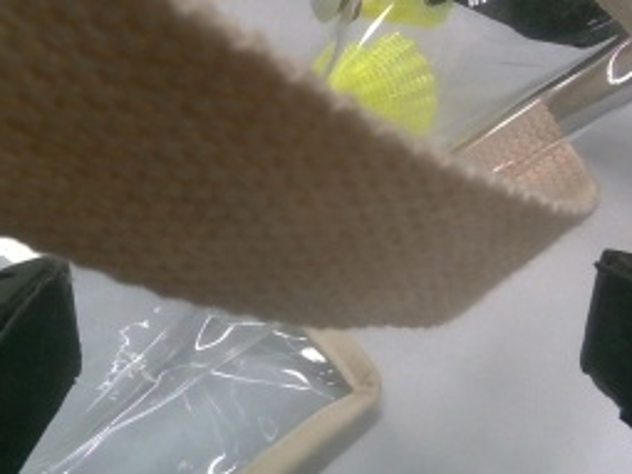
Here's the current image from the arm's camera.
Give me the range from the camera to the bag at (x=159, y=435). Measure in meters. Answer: 0.152 meters
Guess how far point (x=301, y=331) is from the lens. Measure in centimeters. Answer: 18.6 centimeters
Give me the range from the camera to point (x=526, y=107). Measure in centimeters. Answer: 13.2 centimeters
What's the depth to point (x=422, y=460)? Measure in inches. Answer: 6.6 inches
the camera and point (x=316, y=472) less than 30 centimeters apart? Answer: yes
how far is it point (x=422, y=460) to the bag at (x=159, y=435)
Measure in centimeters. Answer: 8.0 centimeters
